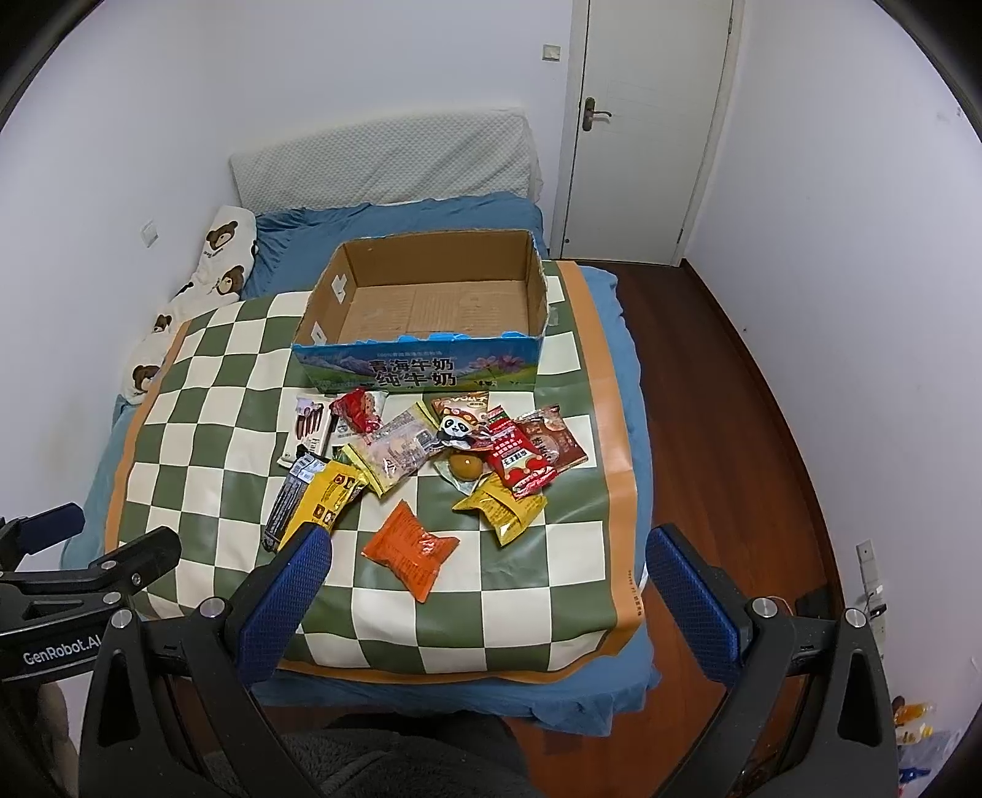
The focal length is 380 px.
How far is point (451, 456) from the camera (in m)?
0.48
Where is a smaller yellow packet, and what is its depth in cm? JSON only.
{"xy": [503, 513], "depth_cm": 42.6}
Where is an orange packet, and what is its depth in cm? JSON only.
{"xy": [409, 547], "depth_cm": 41.8}
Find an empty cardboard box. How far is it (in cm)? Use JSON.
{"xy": [424, 306], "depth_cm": 63.3}
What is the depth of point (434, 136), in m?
1.42
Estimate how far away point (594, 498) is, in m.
0.46
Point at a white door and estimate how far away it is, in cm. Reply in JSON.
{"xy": [638, 124], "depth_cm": 140.4}
